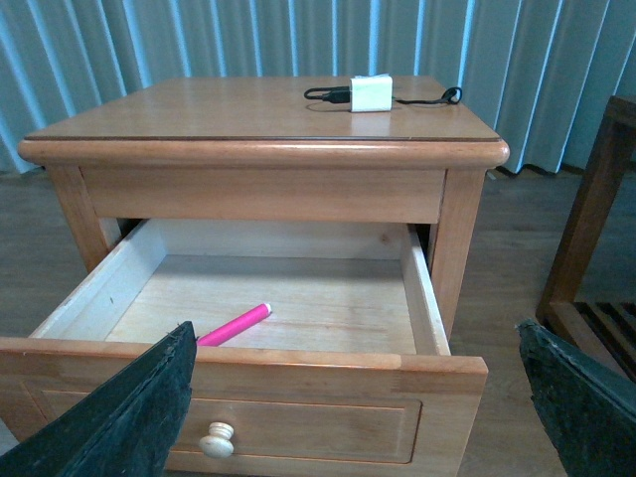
Operator: How far left or right should I steer the arm to line up with the knob? (in inches)
Robot: left: 3.2 inches
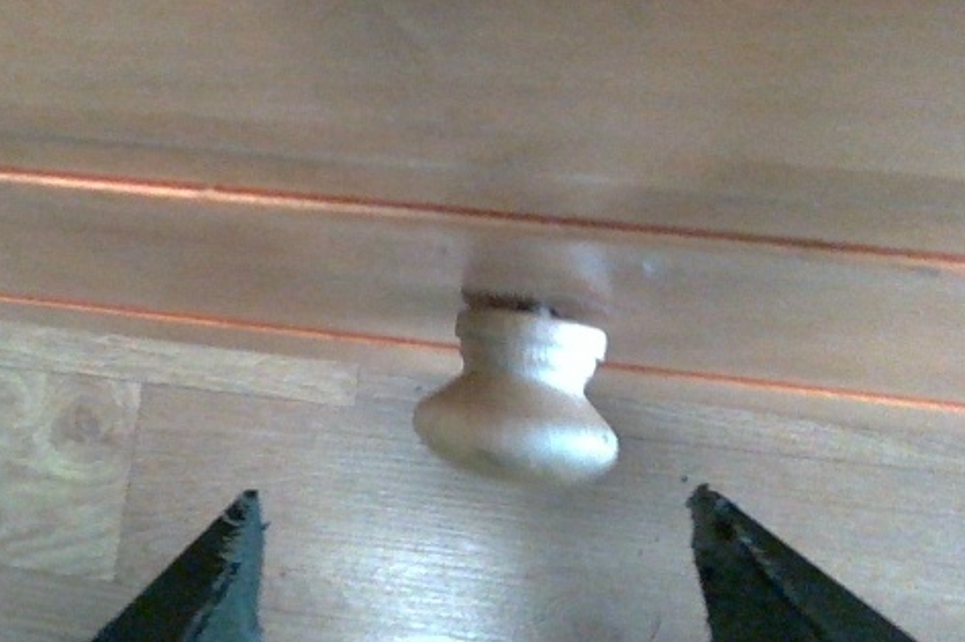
Operator: How far left or right should I steer the arm to line up with the knob? (in inches)
Robot: right: 0.2 inches
